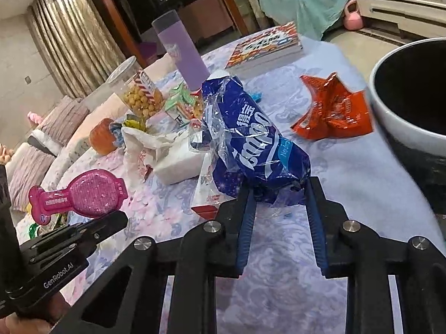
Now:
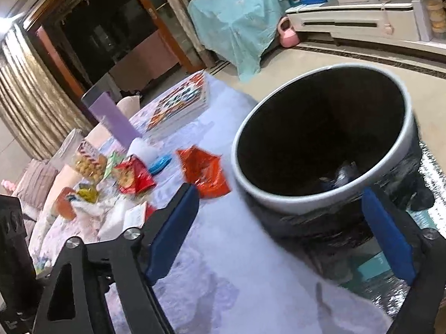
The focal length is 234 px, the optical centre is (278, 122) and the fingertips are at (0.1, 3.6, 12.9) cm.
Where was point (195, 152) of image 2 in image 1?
[335, 81]
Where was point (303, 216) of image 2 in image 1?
out of view
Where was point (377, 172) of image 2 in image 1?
out of view
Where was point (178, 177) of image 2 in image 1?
[279, 115]
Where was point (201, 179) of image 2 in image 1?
[336, 114]
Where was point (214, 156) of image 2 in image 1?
[350, 92]
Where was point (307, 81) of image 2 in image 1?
[441, 45]
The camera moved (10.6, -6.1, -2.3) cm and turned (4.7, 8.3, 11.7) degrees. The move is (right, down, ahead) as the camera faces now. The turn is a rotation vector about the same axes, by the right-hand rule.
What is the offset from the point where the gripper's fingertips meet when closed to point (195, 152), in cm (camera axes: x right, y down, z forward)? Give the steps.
In image 1: (335, 81)
Lens distortion: small
Corrected for the turn = (335, 81) rotated by (-4.7, -8.3, -11.7) degrees = (293, 94)
Disparity in x = 293 − 195 = 98 px
Pixels from centre = 293 − 278 = 15 px
Depth = (focal length × move right − pixels from centre × move ahead) / disparity = (234 × 10.6 − 15 × (-2.3)) / 98 = (2480.4 − (-34.5)) / 98 = 2514.9 / 98 = 25.7 cm
Right of the camera ≈ -9.5 cm
Down from the camera ≈ 3.4 cm
From the fingertips = (right, down, depth) − fingertips = (-9.5, 3.4, 25.7) − (0.1, 3.6, 12.9) = (-9.6, -0.2, 12.8) cm
If I closed now, would that point be between the fingertips? no
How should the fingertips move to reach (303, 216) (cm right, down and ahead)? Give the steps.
In image 1: out of view, so can't triangulate
Depth by eye ≈ 16.9 cm
Right of the camera ≈ 2.0 cm
Down from the camera ≈ 7.3 cm
From the fingertips = (right, down, depth) − fingertips = (2.0, 7.3, 16.9) − (0.1, 3.6, 12.9) = (1.9, 3.7, 4.0) cm
If I closed now, would that point be between the fingertips? no
